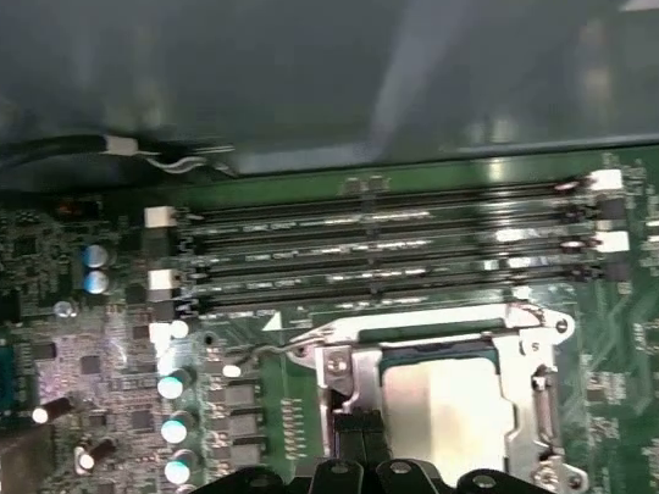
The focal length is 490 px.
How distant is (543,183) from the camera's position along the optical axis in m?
0.172

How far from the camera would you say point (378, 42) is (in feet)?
0.274

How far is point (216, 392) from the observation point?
0.170 m

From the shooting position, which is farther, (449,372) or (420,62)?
(449,372)

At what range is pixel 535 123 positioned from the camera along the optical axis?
0.465ft

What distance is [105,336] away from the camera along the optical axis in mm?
171

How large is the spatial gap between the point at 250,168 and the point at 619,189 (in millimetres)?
125

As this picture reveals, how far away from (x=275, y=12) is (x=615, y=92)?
0.089 meters

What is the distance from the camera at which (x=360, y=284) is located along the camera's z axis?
6.78 inches

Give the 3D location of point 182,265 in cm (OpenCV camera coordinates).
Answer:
(-4.9, 0.6, 16.1)

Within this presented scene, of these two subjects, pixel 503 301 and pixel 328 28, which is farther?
pixel 503 301

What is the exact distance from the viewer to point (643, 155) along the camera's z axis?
0.176m

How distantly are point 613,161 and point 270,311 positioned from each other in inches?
5.37

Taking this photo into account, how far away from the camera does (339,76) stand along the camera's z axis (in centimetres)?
9.8

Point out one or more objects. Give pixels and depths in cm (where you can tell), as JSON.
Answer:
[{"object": "silvery cpu cover", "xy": [530, 397], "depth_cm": 16.7}, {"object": "thin wire locking lever", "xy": [269, 348]}]

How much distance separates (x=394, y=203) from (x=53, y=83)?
0.369ft

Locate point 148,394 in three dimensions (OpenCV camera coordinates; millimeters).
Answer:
(-64, 52, 171)

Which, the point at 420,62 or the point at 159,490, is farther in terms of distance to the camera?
the point at 159,490
